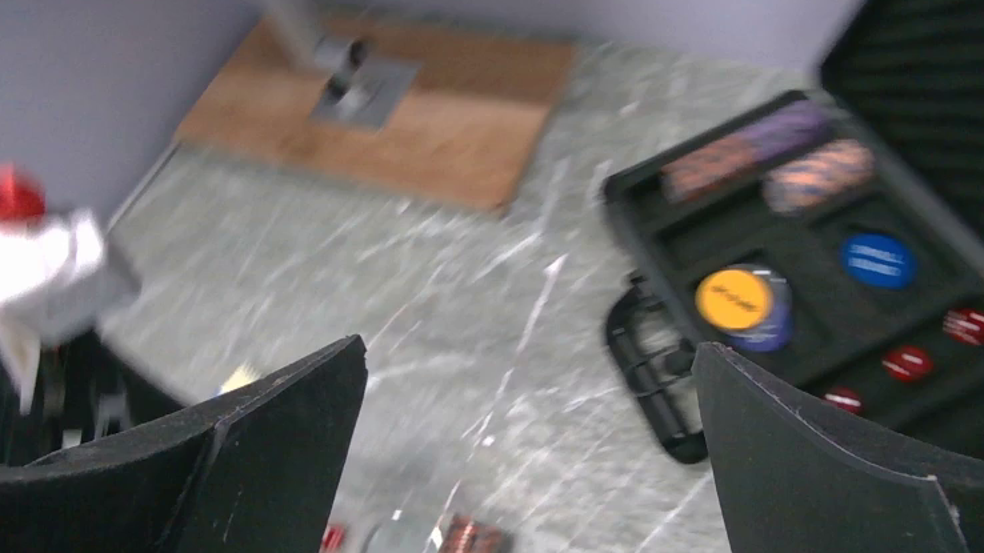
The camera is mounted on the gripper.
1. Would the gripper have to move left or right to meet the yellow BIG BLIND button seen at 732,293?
right
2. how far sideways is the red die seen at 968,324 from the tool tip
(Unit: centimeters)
right 29.8 cm
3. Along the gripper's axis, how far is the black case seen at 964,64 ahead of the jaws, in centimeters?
approx. 30.5 cm
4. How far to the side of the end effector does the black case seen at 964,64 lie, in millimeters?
right 306 mm
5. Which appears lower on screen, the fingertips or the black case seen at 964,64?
the fingertips
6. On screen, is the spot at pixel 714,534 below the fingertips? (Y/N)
Y
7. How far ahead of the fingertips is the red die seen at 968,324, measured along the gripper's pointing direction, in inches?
approx. 6.0 in
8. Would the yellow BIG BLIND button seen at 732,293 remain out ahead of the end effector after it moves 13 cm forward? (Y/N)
Y
